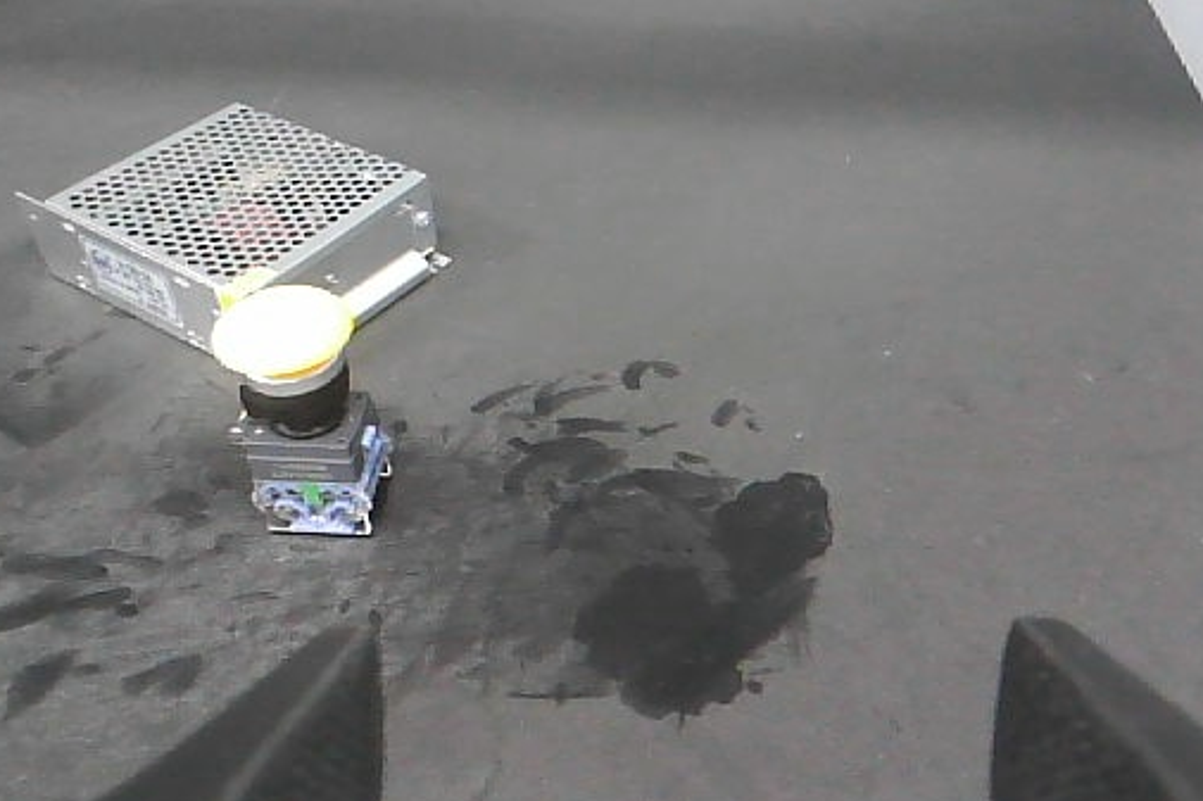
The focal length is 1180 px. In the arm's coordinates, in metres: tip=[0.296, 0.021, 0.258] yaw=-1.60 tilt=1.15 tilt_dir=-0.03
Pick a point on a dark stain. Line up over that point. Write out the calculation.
Dark stain: pixel (43, 673)
Where the gripper would land: below the picture
Gap right in the picture ~ -0.179 m
Gap up in the picture ~ 0.121 m
Picture right, in the arm's axes = (cos(yaw), sin(yaw)) = (cos(-1.60), sin(-1.60)) = (-0.029, -1.000)
Picture up, in the arm's axes = (-sin(yaw), cos(yaw)) = (1.000, -0.029)
Move = gap right * picture right + gap up * picture up = -0.179 * (-0.029, -1.000) + 0.121 * (1.000, -0.029) = (0.126, 0.175) m
Goal = tip + move = (0.296, 0.021) + (0.126, 0.175) = (0.422, 0.196) m
Length of the move = sqrt(0.126**2 + 0.175**2) = 0.216 m
Lined up before the move (within 0.02 m)? 0.216 >= 0.02, so no
